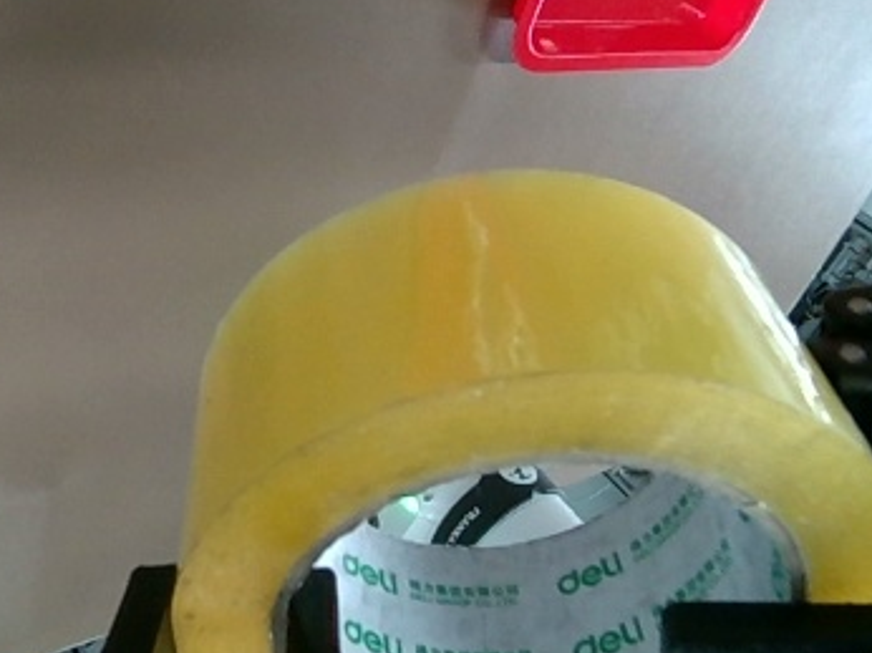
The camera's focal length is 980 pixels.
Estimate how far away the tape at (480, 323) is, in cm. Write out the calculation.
Real size ≈ 8.8 cm
Edges: (187, 515), (817, 375)
Apparent size = √((817 - 187)² + (515 - 375)²) = 645 px
Depth = focal length × real size / apparent size = 980 × 8.8 / 645 = 13.4 cm
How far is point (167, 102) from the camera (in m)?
0.565
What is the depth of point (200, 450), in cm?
14.6
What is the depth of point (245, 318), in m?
0.153
